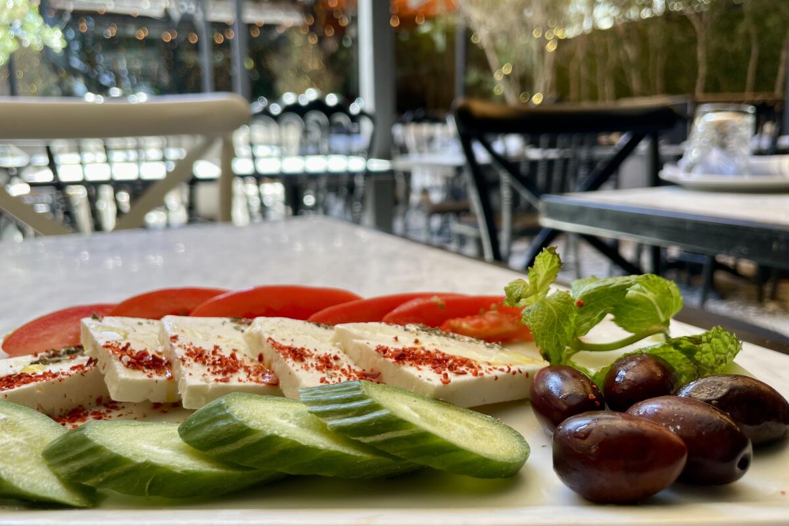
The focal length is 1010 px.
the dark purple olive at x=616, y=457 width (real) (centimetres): 1.9
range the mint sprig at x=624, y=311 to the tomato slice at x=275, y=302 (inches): 5.2
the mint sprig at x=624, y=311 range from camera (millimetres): 301
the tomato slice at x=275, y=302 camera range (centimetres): 36.8
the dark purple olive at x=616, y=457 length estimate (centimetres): 2.8
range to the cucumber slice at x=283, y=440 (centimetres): 22.7
